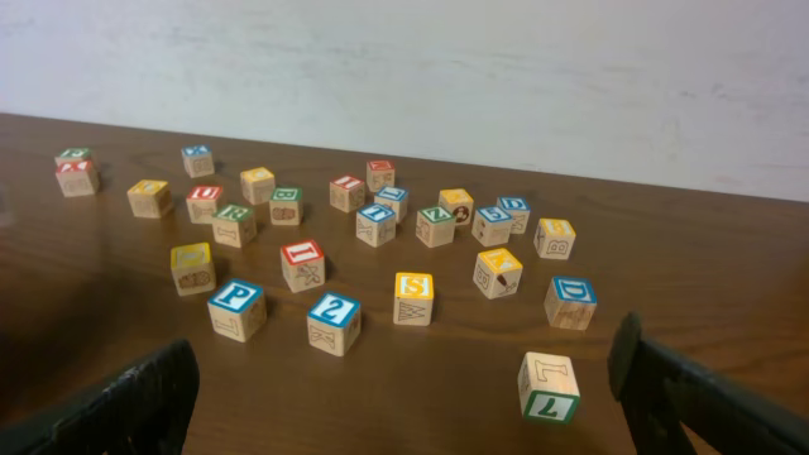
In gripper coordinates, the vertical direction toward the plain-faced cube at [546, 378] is down.
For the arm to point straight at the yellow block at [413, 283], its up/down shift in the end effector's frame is 11 cm down.
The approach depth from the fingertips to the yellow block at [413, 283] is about 21 cm.
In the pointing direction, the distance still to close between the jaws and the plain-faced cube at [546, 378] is 12 cm.
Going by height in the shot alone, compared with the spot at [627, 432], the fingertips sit higher.
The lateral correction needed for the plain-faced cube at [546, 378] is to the right.
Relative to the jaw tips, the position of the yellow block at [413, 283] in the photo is higher.
